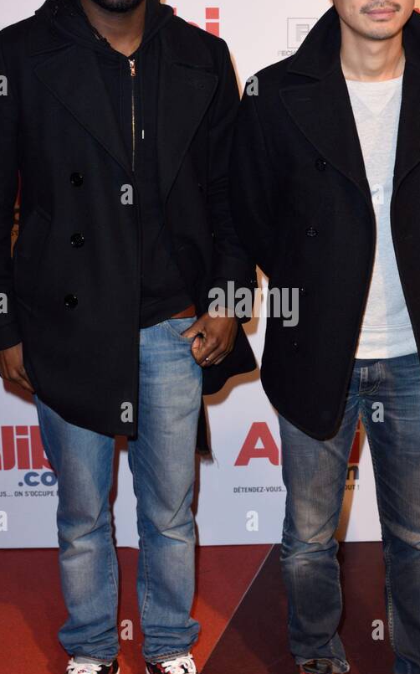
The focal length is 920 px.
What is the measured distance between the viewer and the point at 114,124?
229 cm

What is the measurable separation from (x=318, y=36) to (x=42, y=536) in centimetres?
232

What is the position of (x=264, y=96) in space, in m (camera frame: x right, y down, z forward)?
(0.14, -0.60, 2.28)

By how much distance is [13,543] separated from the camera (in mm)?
3719

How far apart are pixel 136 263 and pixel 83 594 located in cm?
97

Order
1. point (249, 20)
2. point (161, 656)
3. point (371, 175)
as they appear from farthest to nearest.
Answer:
1. point (249, 20)
2. point (161, 656)
3. point (371, 175)

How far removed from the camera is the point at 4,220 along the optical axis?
242 centimetres

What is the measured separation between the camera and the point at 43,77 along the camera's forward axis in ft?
7.51

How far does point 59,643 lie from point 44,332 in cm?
108

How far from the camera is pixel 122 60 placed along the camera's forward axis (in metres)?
2.33

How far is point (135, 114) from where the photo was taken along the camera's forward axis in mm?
2349

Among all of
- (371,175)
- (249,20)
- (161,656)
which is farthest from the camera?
(249,20)

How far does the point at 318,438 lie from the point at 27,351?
31.6 inches

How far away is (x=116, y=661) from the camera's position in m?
2.83

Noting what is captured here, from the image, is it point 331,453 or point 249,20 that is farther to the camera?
point 249,20

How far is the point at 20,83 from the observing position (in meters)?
2.31

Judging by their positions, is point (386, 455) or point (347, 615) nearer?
point (386, 455)

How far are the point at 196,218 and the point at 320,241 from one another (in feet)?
1.26

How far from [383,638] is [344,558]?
0.59 m

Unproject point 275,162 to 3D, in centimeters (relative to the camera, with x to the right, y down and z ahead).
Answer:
(16, -44, 229)

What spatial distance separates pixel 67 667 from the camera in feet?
9.04

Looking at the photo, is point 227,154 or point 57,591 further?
point 57,591

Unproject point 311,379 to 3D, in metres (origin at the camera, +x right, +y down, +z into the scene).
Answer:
(0.25, 0.11, 2.25)
